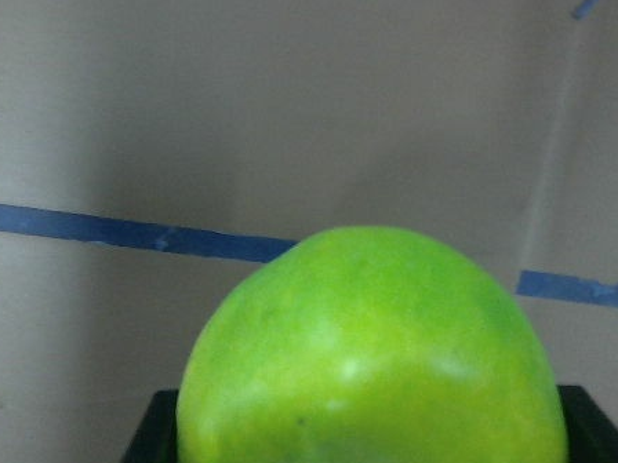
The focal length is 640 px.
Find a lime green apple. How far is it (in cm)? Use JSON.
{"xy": [369, 371], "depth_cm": 11.8}
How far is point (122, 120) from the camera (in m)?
0.225
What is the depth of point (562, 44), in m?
0.228
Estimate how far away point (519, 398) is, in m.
0.122
